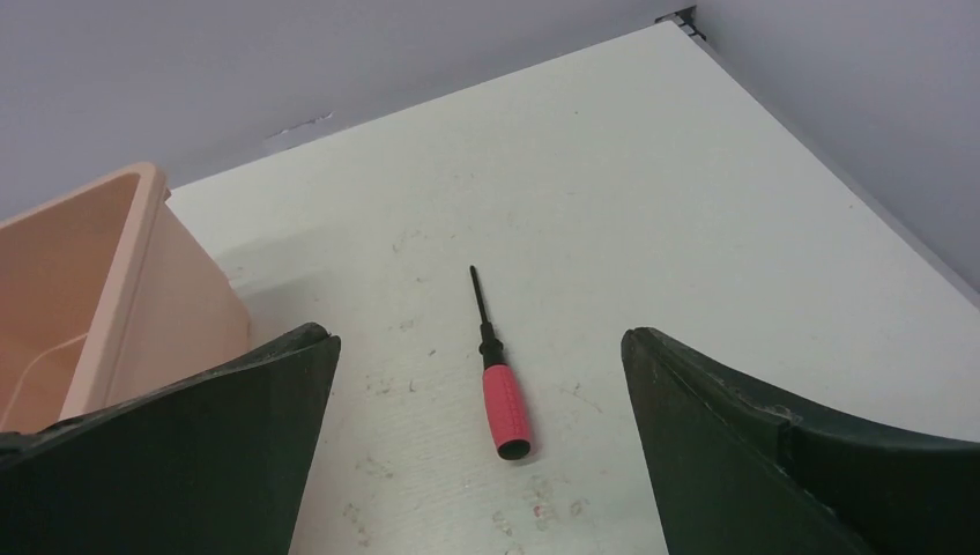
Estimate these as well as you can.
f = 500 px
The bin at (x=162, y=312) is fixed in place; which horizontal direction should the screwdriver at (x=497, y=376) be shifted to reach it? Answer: left
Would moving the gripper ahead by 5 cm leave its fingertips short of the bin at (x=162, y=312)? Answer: yes
